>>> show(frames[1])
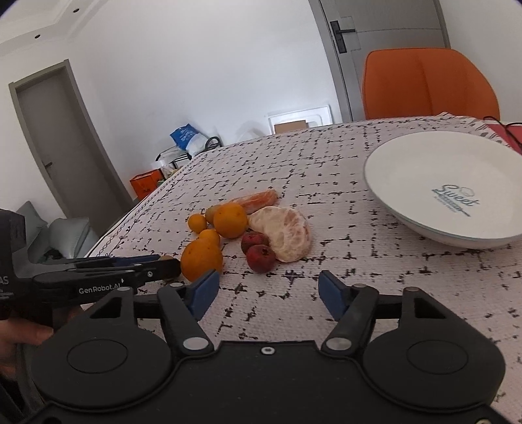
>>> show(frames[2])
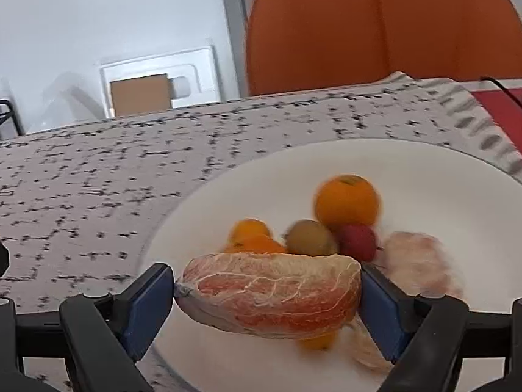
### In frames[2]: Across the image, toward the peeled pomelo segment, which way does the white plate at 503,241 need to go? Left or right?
Left.

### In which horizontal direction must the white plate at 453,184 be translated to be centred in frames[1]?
Left.

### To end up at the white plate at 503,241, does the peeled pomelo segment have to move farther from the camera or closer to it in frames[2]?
Farther.

